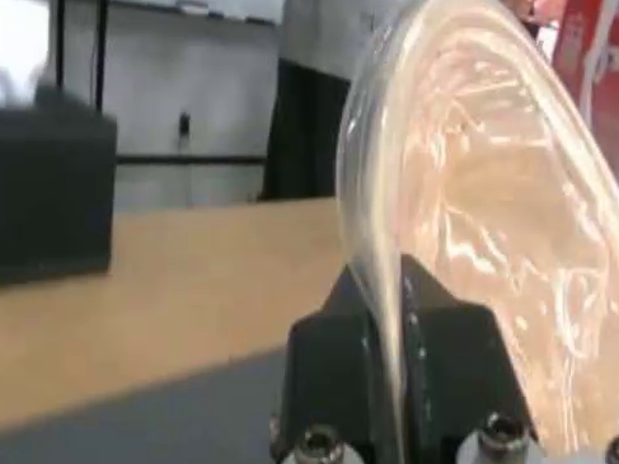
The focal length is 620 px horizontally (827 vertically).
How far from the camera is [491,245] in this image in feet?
0.643

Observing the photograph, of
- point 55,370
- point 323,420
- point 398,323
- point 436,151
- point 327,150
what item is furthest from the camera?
point 327,150

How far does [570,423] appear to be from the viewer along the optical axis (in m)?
0.188

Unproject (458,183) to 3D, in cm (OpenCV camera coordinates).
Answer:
(4.7, -1.1, 19.3)

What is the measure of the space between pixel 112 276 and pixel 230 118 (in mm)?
2527

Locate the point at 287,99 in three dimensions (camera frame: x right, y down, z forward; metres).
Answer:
(-0.042, -0.199, 1.257)

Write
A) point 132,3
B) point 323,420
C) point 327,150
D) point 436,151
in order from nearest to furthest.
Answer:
point 323,420 < point 436,151 < point 327,150 < point 132,3

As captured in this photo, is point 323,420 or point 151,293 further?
point 151,293

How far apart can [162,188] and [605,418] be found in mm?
2840

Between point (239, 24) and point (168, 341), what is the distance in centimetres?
256.2

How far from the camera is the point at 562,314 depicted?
19.8 cm

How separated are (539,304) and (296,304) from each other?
0.329 metres

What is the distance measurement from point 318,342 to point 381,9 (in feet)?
3.499

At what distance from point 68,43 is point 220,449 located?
2374 millimetres

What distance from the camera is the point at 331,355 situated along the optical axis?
0.394 ft

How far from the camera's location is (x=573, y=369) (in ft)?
0.636

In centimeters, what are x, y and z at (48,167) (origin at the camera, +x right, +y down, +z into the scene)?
(-18.1, -3.3, 43.5)

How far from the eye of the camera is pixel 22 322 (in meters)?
0.415

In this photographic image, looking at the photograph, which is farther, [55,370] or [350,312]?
[55,370]

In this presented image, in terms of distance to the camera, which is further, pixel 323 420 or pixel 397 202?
pixel 397 202

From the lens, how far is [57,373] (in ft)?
1.226

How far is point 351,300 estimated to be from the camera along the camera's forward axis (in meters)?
0.139

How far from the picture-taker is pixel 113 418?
344 millimetres
